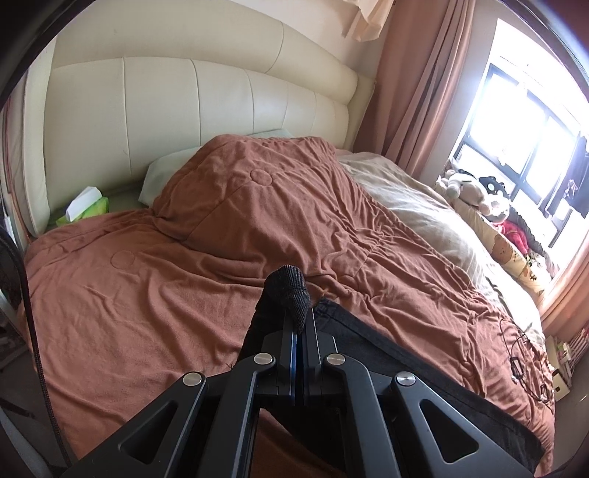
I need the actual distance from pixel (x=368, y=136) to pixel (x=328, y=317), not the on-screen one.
Approximately 135.5cm.

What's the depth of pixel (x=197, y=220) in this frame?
Approximately 41.8cm.

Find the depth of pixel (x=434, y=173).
Approximately 120.4cm.

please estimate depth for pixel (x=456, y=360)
Approximately 40.4cm.

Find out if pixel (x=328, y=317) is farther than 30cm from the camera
Yes.

